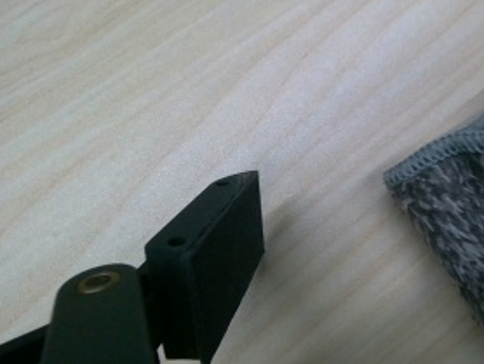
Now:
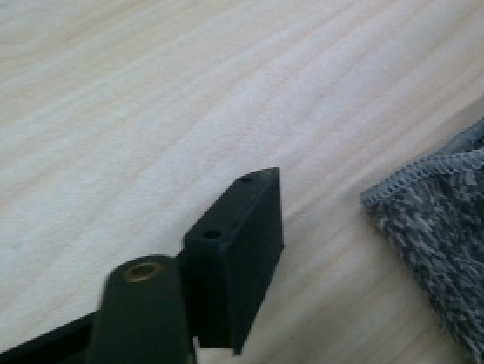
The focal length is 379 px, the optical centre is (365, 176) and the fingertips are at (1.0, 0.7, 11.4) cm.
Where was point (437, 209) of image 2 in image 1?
[467, 189]
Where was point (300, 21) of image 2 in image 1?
out of view
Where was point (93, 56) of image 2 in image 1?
[117, 46]
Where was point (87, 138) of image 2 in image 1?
[116, 127]
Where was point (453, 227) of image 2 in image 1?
out of view
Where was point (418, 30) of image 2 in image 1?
out of view
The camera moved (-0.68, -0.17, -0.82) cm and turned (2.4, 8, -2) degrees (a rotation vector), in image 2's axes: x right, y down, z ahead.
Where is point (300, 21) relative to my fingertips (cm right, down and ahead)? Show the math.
Match in image 1: out of view, so can't triangulate
Depth ~ 13.8 cm
Right of the camera = (x - centre x) * depth / focal length = (300 - 365) * 13.8 / 379 = -2.4 cm
Down from the camera = (y - centre y) * depth / focal length = (21 - 176) * 13.8 / 379 = -5.6 cm
From the fingertips = (right, down, depth) - fingertips = (-2.4, -5.6, 13.8) - (1.0, 0.7, 11.4) = (-3.4, -6.3, 2.4) cm
Between the fingers? no
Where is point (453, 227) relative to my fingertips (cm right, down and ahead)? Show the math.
Match in image 1: out of view, so can't triangulate
Depth ~ 9.7 cm
Right of the camera = (x - centre x) * depth / focal length = (453 - 365) * 9.7 / 379 = 2.3 cm
Down from the camera = (y - centre y) * depth / focal length = (227 - 176) * 9.7 / 379 = 1.3 cm
From the fingertips = (right, down, depth) - fingertips = (2.3, 1.3, 9.7) - (1.0, 0.7, 11.4) = (1.3, 0.6, -1.7) cm
Between the fingers? yes
